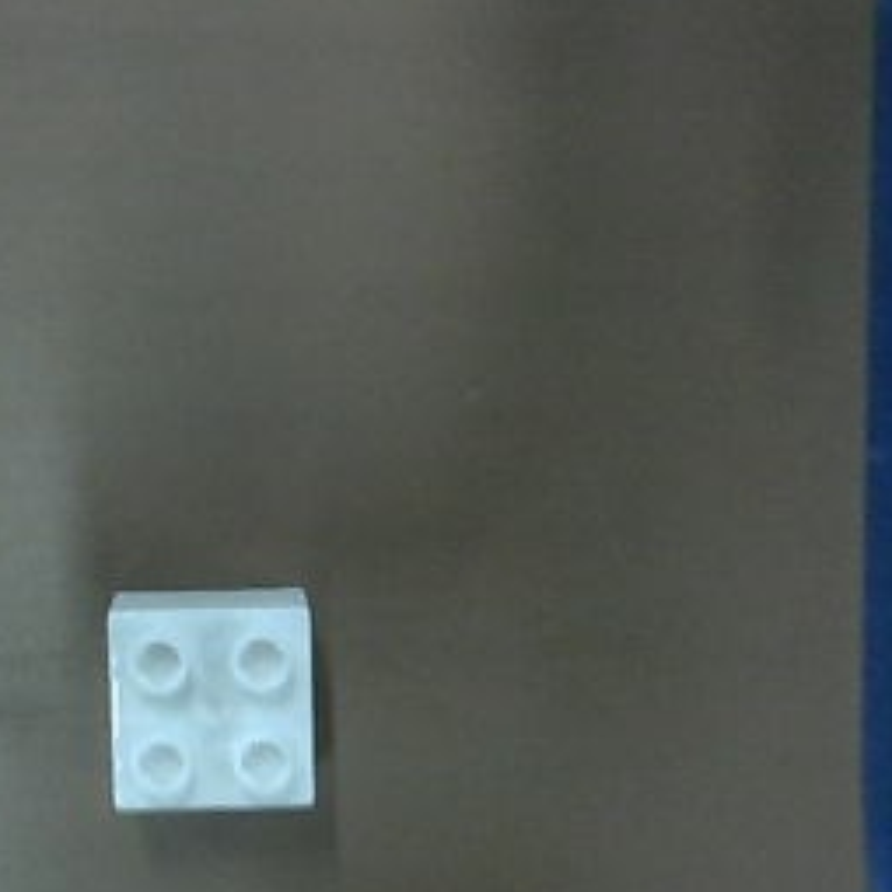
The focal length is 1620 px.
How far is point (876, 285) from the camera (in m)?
0.264
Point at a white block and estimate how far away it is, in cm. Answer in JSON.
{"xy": [208, 662], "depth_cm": 25.5}
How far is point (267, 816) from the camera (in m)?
0.277
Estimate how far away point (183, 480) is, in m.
0.269
